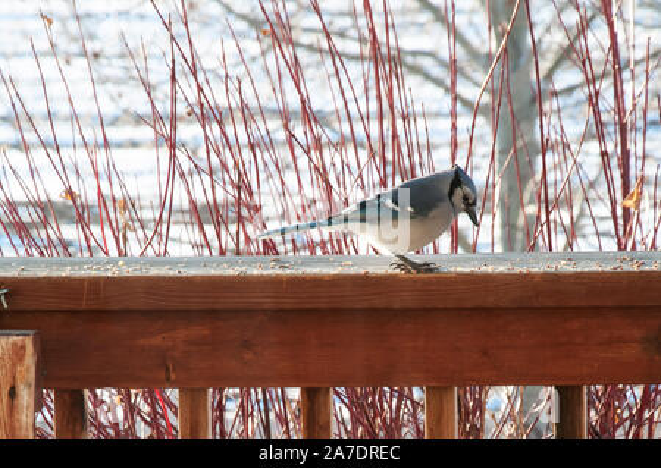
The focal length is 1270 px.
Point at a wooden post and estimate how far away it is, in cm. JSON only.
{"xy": [316, 412], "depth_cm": 128.7}
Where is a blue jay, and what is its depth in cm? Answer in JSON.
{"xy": [403, 216], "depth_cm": 145.3}
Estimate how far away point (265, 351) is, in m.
1.263
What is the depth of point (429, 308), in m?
1.262
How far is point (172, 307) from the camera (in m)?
1.252
